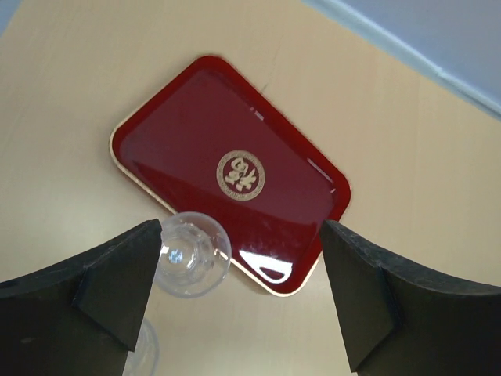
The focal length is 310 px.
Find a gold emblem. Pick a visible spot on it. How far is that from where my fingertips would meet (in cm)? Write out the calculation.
Where the fingertips would meet: pixel (240, 225), depth: about 14.9 cm
Gold emblem: pixel (240, 171), depth: about 33.4 cm
Forward = object depth - fingertip depth = 33.4 - 14.9 = 18.5 cm
Right of the fingertips: about -0.7 cm
Down from the fingertips: about -3.9 cm
Distance = sqrt(forward^2 + right^2 + down^2) = sqrt(18.5^2 + (-0.7)^2 + (-3.9)^2) = 18.9 cm
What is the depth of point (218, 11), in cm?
36.7
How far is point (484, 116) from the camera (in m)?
0.54
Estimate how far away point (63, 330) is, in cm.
7.5
